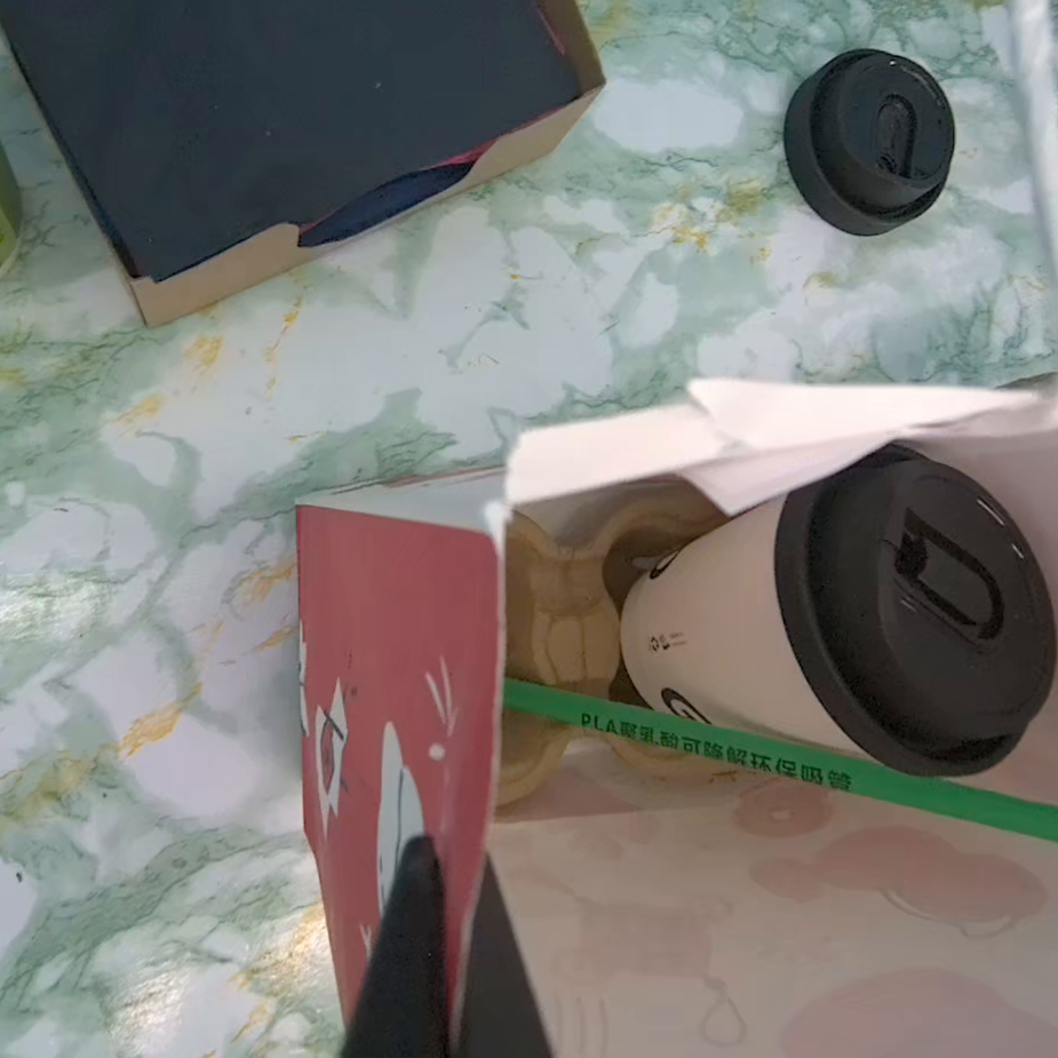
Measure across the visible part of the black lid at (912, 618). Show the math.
Actual size ≈ 7.2 cm
Edges: (803, 672), (1034, 560)
Size in the image = √((1034 − 803)² + (672 − 560)²) = 257 px
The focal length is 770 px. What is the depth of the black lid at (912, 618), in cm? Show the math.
Depth = focal length × actual size ÷ size in the image = 770 × 7.2 ÷ 257 = 21.6 cm
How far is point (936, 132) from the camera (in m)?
0.402
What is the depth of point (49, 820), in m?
0.292
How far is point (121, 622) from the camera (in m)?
0.306
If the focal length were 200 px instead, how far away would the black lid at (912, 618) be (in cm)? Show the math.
Depth = focal length × actual size ÷ size in the image = 200 × 7.2 ÷ 257 = 5.6 cm
